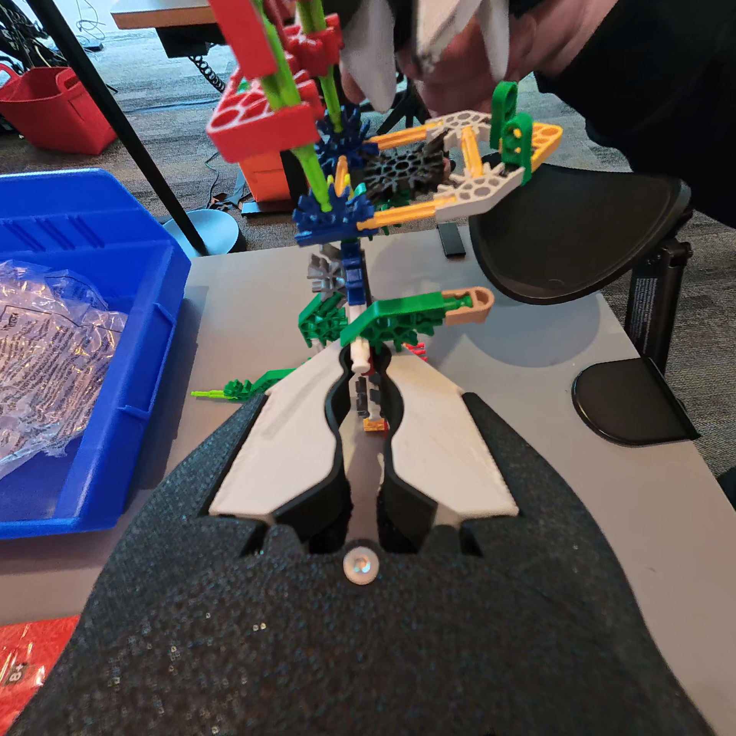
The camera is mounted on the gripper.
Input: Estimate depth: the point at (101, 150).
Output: 1.739 m.
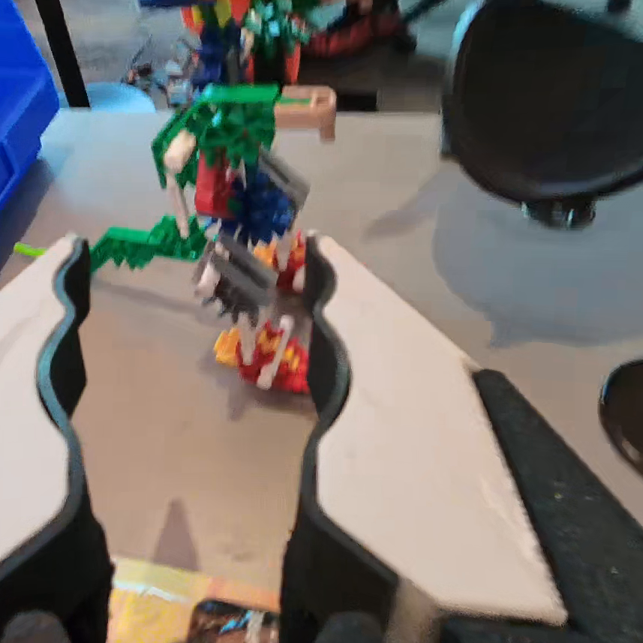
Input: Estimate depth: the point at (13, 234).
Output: 0.313 m.
